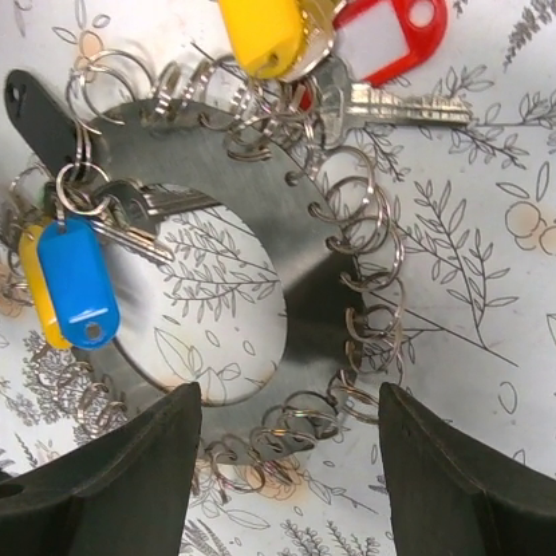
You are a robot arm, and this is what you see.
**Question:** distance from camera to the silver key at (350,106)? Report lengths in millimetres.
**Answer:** 148 millimetres

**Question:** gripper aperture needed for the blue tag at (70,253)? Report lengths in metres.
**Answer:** 0.021 metres

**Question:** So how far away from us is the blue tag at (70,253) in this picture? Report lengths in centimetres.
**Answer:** 19.0 centimetres

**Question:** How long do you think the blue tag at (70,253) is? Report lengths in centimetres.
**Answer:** 4.6 centimetres

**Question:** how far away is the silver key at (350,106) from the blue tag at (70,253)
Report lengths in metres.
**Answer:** 0.112 metres

